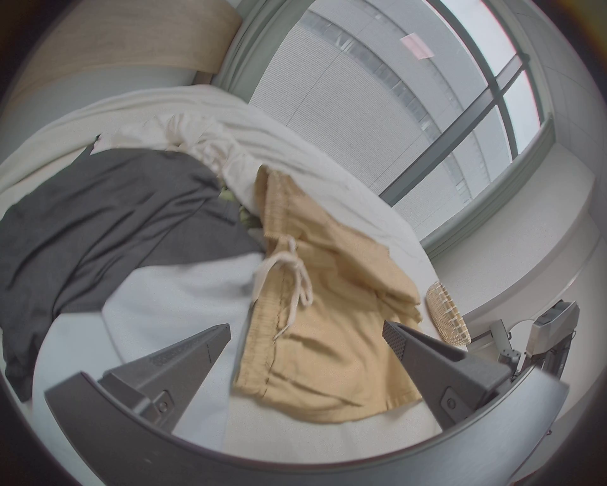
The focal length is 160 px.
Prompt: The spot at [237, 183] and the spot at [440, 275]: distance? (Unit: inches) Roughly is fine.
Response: From the spot at [237, 183] to the spot at [440, 275] it is 87 inches.

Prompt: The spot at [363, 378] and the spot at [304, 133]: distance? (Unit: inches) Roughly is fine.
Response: From the spot at [363, 378] to the spot at [304, 133] it is 50 inches.

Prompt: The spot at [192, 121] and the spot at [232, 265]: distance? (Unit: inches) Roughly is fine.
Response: From the spot at [192, 121] to the spot at [232, 265] it is 10 inches.

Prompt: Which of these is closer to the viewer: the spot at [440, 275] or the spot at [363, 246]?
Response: The spot at [440, 275] and the spot at [363, 246] differ in depth, and the closer of them is the spot at [363, 246].

